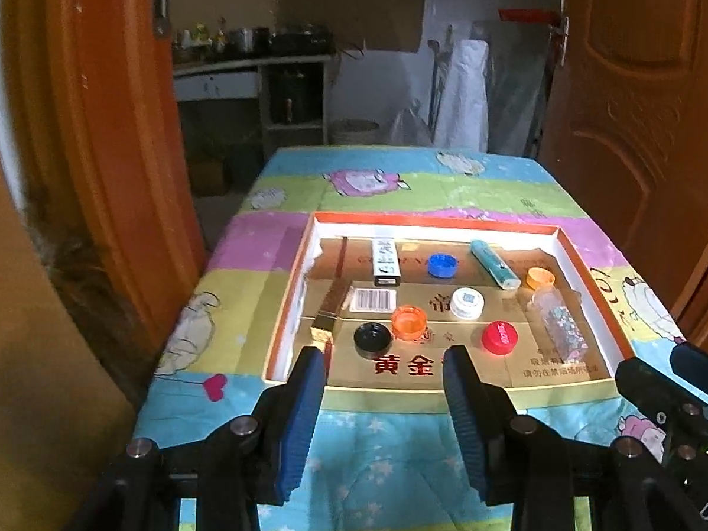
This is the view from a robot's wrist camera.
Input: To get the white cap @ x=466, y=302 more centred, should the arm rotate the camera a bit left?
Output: no
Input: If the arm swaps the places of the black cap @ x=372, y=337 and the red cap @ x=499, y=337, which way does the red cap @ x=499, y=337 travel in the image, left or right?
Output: left
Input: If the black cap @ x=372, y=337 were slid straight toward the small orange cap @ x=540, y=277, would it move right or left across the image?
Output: right
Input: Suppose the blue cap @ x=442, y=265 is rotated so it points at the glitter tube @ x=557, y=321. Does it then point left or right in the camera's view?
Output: right
